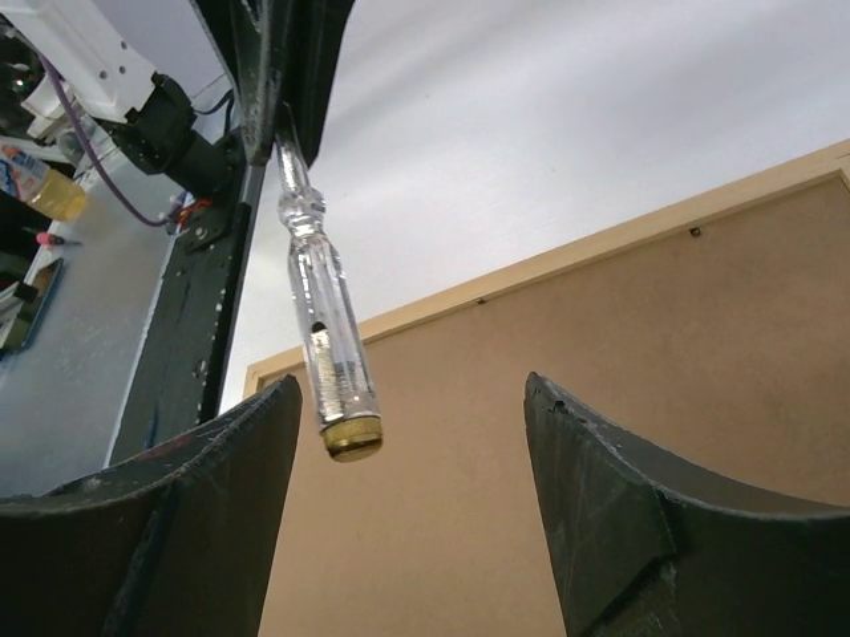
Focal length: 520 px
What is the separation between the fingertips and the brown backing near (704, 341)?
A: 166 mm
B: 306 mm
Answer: A
